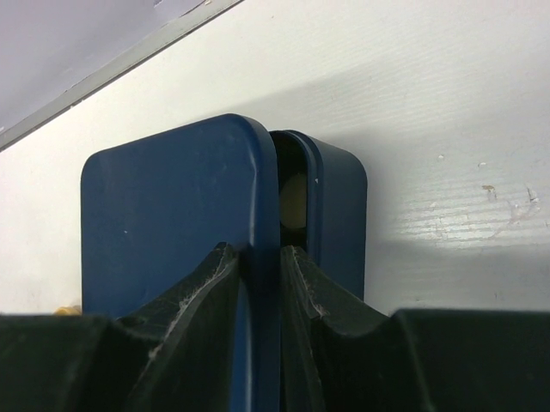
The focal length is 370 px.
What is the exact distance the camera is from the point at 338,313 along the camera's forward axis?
0.259 feet

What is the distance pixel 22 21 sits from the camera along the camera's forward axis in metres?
0.346

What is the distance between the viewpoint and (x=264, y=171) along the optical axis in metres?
0.146

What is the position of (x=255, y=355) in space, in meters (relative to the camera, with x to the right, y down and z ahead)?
(-0.007, 0.057, 0.141)

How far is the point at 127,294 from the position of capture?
0.690 ft

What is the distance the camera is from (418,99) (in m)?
0.196

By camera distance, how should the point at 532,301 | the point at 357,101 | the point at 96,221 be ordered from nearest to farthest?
the point at 532,301 < the point at 357,101 < the point at 96,221

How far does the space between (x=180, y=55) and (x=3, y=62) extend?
246mm

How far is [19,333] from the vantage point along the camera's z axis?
0.032 metres

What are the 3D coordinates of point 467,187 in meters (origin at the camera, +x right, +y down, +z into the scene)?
(0.092, -0.009, 0.179)

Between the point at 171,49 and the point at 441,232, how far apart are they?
0.877ft

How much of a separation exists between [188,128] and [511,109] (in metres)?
0.149

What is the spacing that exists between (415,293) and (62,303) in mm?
384

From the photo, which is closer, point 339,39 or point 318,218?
point 318,218

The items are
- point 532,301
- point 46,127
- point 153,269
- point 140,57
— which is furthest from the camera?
point 46,127

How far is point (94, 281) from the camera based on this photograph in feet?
0.780

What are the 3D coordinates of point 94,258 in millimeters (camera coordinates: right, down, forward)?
(-118, 35, 240)

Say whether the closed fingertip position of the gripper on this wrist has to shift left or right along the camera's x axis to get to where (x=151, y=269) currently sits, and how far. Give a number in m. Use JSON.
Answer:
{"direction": "left", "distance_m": 0.058}

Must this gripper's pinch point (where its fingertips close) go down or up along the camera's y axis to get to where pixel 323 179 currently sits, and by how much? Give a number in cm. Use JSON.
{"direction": "up", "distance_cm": 3.0}

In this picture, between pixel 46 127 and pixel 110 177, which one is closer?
pixel 110 177

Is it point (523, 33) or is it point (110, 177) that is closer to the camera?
point (523, 33)

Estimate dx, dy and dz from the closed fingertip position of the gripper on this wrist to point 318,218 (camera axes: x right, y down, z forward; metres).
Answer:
(0.026, -0.013, 0.016)

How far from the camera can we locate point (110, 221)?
0.226 metres

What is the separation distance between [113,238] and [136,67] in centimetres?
21.8

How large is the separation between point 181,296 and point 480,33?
0.607ft

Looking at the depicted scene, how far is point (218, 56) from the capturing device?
0.287 metres

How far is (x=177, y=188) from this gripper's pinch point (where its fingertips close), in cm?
5.7
